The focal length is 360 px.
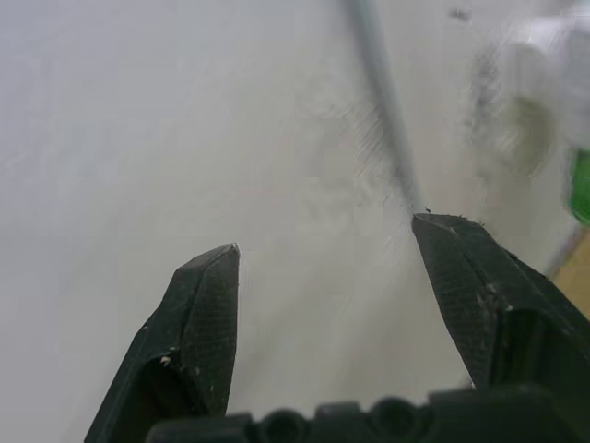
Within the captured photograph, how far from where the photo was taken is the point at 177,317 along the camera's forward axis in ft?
0.226

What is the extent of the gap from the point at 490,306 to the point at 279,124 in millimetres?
125

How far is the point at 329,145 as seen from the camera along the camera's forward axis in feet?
0.613

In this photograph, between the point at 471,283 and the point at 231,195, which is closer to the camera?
the point at 471,283

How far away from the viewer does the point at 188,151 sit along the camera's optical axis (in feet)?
0.462

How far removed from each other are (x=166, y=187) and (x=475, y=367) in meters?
0.122

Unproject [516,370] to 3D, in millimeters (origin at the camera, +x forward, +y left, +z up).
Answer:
(64, -40, -27)

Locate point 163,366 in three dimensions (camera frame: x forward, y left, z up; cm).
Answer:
(6.3, 2.3, -2.6)

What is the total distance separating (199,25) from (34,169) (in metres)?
0.079

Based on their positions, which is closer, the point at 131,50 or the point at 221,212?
the point at 131,50

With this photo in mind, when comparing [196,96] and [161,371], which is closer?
[161,371]

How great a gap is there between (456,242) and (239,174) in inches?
4.10

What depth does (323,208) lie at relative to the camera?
0.196 m

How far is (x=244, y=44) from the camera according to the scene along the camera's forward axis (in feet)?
0.477

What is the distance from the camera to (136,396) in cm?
6.0

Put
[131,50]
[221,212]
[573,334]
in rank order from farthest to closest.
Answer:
[221,212]
[131,50]
[573,334]

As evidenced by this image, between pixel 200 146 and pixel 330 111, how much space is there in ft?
0.234

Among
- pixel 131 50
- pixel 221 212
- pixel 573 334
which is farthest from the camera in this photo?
pixel 221 212

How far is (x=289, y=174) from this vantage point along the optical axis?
0.580 feet

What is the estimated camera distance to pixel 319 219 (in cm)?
19.6

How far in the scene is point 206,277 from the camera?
8.0cm

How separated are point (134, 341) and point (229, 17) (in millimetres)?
125

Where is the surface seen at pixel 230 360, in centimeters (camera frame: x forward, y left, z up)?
(8.7, 1.6, -3.4)
